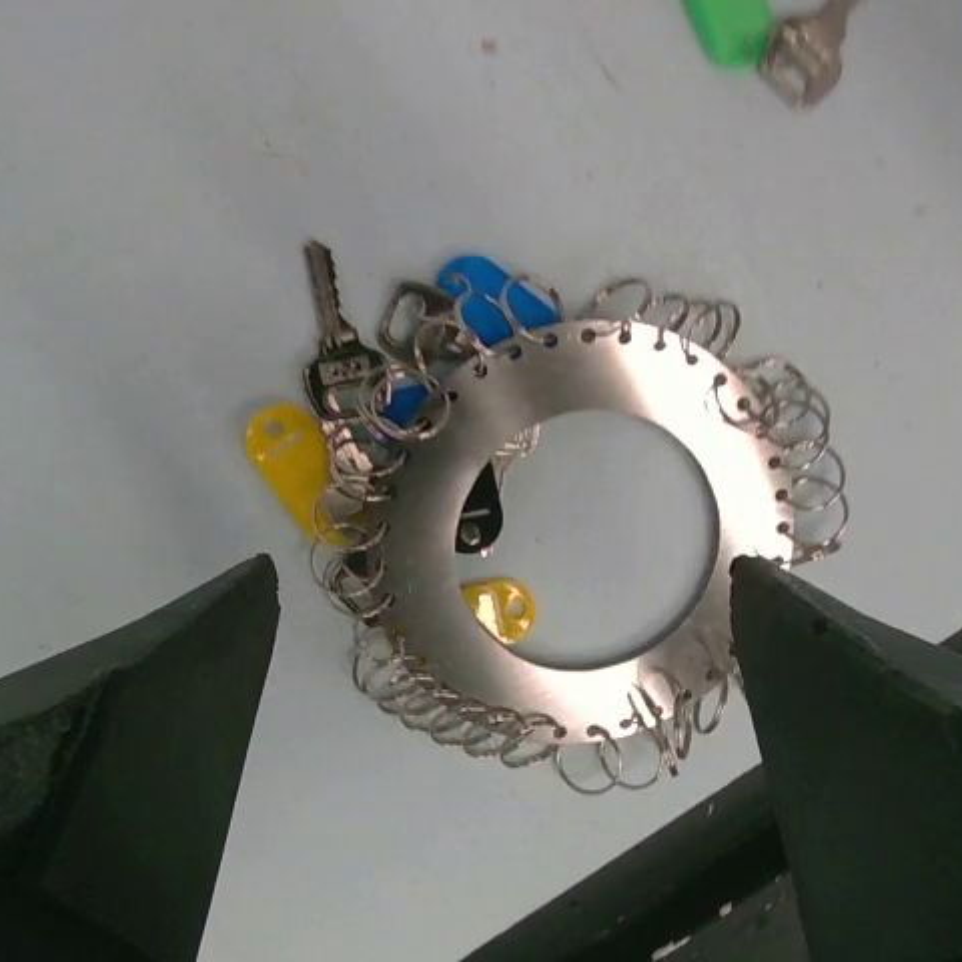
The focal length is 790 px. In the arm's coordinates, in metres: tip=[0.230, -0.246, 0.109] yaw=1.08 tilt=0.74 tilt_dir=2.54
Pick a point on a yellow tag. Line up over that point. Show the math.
Yellow tag: pixel (500, 602)
Where the gripper would land: (473, 500)
Gap right in the image ≈ 0.008 m
Gap up in the image ≈ -0.034 m
Image right, in the arm's axes = (cos(yaw), sin(yaw)) = (cos(1.08), sin(1.08)) = (0.471, 0.882)
Image up, in the arm's axes = (-sin(yaw), cos(yaw)) = (-0.882, 0.471)
Move = gap right × image right + gap up × image up = 0.008 × (0.471, 0.882) + (-0.034) × (-0.882, 0.471) = (0.034, -0.009) m
Goal = tip + move = (0.230, -0.246) + (0.034, -0.009) = (0.264, -0.255) m
Distance to move = √(0.034² + (-0.009)²) = 0.035 m
Lined up already (within 0.02 m)? 0.035 ≥ 0.02, so no
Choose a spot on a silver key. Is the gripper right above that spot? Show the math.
Silver key: pixel (804, 59)
Where the gripper would land: (473, 500)
Gap right in the image ≈ 0.102 m
Gap up in the image ≈ 0.133 m
Image right, in the arm's axes = (cos(yaw), sin(yaw)) = (cos(1.08), sin(1.08)) = (0.471, 0.882)
Image up, in the arm's axes = (-sin(yaw), cos(yaw)) = (-0.882, 0.471)
Move = gap right × image right + gap up × image up = 0.102 × (0.471, 0.882) + 0.133 × (-0.882, 0.471) = (-0.069, 0.153) m
Goal = tip + move = (0.230, -0.246) + (-0.069, 0.153) = (0.161, -0.093) m
Distance to move = √((-0.069)² + 0.153²) = 0.168 m
Lined up (within 0.02 m)? 0.168 ≥ 0.02, so no
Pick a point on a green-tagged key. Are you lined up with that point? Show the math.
Green-tagged key: pixel (724, 39)
Where the gripper would land: (473, 500)
Gap right in the image ≈ 0.076 m
Gap up in the image ≈ 0.137 m
Image right, in the arm's axes = (cos(yaw), sin(yaw)) = (cos(1.08), sin(1.08)) = (0.471, 0.882)
Image up, in the arm's axes = (-sin(yaw), cos(yaw)) = (-0.882, 0.471)
Move = gap right × image right + gap up × image up = 0.076 × (0.471, 0.882) + 0.137 × (-0.882, 0.471) = (-0.085, 0.132) m
Goal = tip + move = (0.230, -0.246) + (-0.085, 0.132) = (0.145, -0.114) m
Distance to move = √((-0.085)² + 0.132²) = 0.157 m
Lined up (within 0.02 m)? 0.157 ≥ 0.02, so no
